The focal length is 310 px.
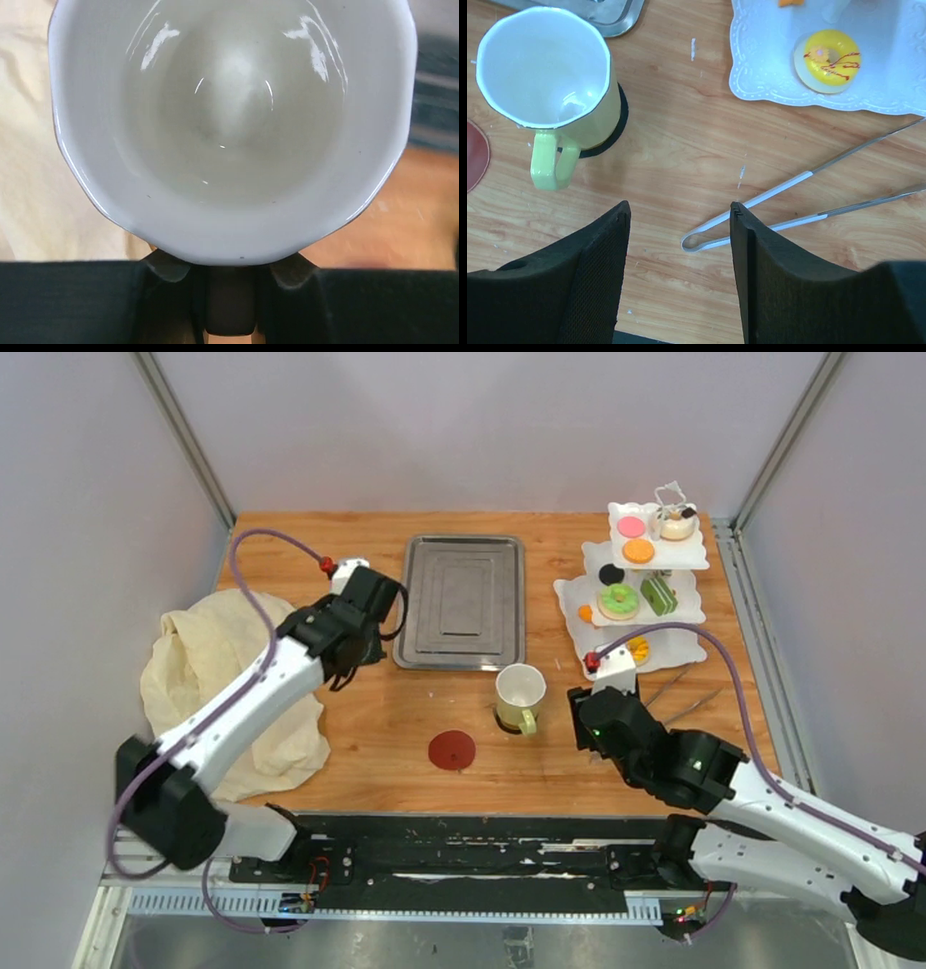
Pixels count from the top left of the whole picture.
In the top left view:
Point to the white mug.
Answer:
(233, 121)

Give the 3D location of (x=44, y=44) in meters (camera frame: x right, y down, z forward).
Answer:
(-0.151, -0.104, 0.253)

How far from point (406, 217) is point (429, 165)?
55mm

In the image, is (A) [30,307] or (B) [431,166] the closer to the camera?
(A) [30,307]

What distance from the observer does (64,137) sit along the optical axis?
2.91 inches

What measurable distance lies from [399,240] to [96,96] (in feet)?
1.037

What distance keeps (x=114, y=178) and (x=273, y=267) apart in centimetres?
4.7

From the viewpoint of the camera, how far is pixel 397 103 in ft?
0.269

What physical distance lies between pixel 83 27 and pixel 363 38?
76mm

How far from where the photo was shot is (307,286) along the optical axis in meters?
0.032

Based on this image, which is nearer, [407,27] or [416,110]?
[407,27]

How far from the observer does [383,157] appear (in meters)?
0.081

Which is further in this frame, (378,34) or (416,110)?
(416,110)

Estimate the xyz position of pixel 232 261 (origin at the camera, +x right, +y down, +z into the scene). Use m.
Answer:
(0.001, 0.022, 0.076)

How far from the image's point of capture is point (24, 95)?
10.06 inches

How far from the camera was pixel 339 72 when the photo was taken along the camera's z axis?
0.100 meters

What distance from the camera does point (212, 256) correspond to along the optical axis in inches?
3.01

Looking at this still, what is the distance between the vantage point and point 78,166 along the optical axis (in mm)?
74
